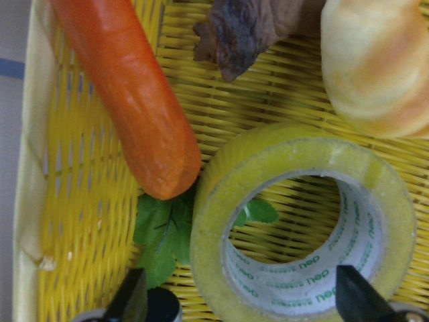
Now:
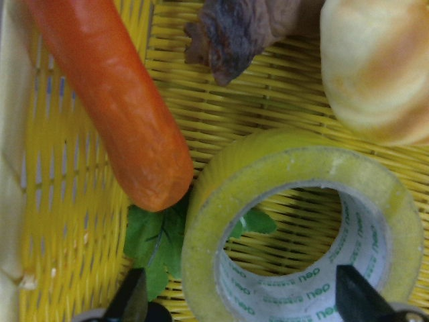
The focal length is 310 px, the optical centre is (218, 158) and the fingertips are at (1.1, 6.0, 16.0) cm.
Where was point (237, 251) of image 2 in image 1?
[241, 240]
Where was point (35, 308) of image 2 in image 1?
[52, 289]
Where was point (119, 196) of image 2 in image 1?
[130, 185]
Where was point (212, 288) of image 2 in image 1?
[219, 270]
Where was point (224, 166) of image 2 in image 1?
[229, 157]
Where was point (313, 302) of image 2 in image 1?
[313, 286]
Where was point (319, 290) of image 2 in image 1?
[318, 275]
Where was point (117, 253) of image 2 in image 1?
[127, 241]
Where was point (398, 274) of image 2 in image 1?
[392, 258]
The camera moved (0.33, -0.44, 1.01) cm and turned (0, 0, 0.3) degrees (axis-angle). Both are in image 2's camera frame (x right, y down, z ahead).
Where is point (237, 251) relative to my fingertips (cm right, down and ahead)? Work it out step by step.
Match in image 1: (241, 240)
Lens distortion: small
With the camera's turn undone = (241, 240) rotated by (0, 0, -0.3) degrees = (241, 240)
Disparity in y = 240 - 251 = -11 px
Pixels from centre = 240 - 158 = 82 px
Depth = (focal length · move down - pixels from centre · move ahead) / disparity = (310 · (-0.44) - 82 · 1.01) / (-11) = (-136.4 - 82.82) / (-11) = -219.22 / (-11) = 19.9 cm
Right of the camera = (x - centre x) · depth / focal length = (237 - 218) · 19.9 / 310 = 1.2 cm
Down from the camera = (y - centre y) · depth / focal length = (251 - 158) · 19.9 / 310 = 6.0 cm
From the fingertips = (right, down, depth) - fingertips = (1.2, 6.0, 19.9) - (1.1, 6.0, 16.0) = (0.1, 0.0, 3.9) cm
Between the fingers? no
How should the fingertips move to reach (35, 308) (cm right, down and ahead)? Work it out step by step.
Match in image 1: (52, 289)
Lens distortion: small
With the camera's turn undone = (52, 289) rotated by (0, 0, -0.3) degrees = (53, 290)
Disparity in x = 53 - 35 = 18 px
Pixels from centre = 53 - 218 = -165 px
Depth = (focal length · move right - pixels from centre · move ahead) / disparity = (310 · 0.33 - (-165) · 1.01) / 18 = (102.3 - (-166.65)) / 18 = 268.95 / 18 = 14.9 cm
Right of the camera = (x - centre x) · depth / focal length = (35 - 218) · 14.9 / 310 = -8.8 cm
Down from the camera = (y - centre y) · depth / focal length = (308 - 158) · 14.9 / 310 = 7.2 cm
From the fingertips = (right, down, depth) - fingertips = (-8.8, 7.2, 14.9) - (1.1, 6.0, 16.0) = (-9.9, 1.2, -1.1) cm
Between the fingers? no
